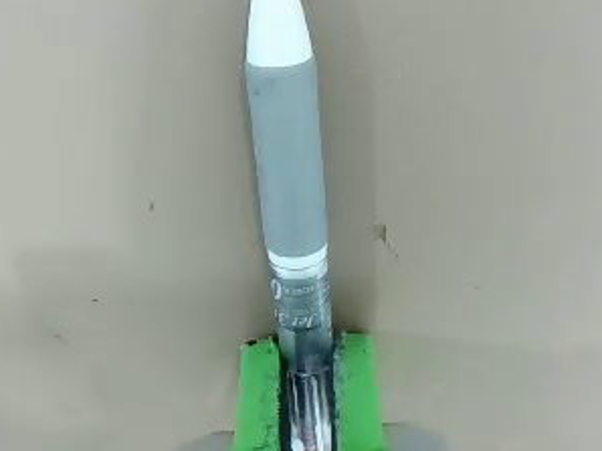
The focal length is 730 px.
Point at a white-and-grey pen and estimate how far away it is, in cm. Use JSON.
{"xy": [281, 67], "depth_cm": 10.8}
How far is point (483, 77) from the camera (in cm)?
11.9
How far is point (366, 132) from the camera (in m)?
0.126
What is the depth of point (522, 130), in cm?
12.3
